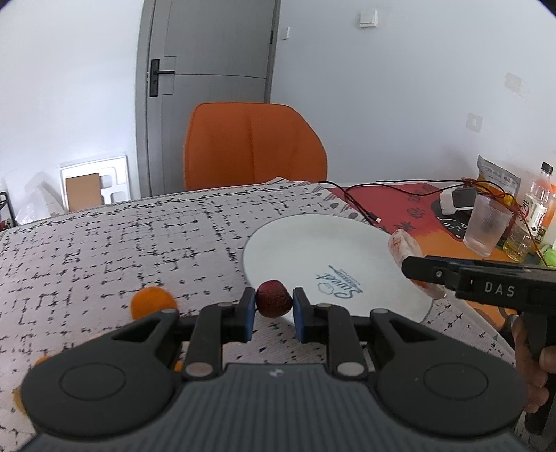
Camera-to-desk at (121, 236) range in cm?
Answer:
about 31.7 centimeters
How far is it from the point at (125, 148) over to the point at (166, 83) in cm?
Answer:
about 46.9 centimeters
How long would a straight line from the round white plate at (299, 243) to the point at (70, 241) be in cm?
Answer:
about 33.2 centimeters
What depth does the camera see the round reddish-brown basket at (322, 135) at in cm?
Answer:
can't see any round reddish-brown basket
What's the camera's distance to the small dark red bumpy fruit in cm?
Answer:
about 13.7 centimeters
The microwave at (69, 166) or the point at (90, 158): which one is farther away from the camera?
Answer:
not visible
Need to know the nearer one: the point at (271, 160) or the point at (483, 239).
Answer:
the point at (483, 239)
